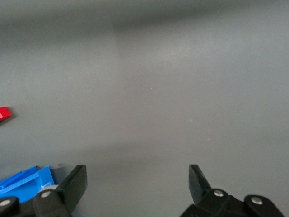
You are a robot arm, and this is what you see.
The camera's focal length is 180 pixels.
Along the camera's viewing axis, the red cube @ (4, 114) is 567 mm out.
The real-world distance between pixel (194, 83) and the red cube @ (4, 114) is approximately 625 mm.
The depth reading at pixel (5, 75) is 572 mm.
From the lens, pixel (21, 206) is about 102 mm away.
